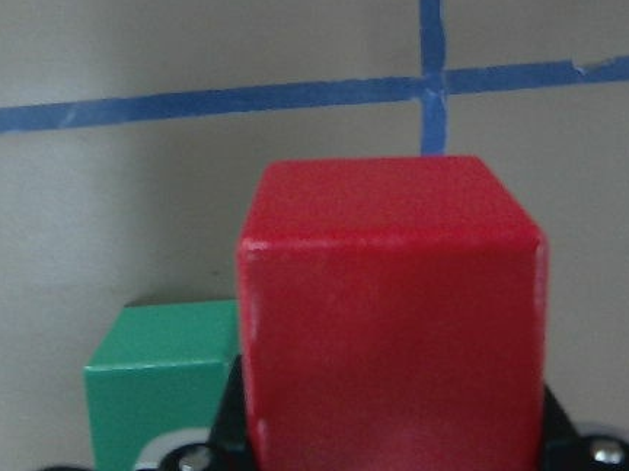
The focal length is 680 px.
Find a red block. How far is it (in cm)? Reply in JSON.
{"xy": [390, 272], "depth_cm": 10.9}
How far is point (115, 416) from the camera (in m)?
0.23
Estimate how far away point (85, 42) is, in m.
0.25
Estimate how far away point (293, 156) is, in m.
0.26
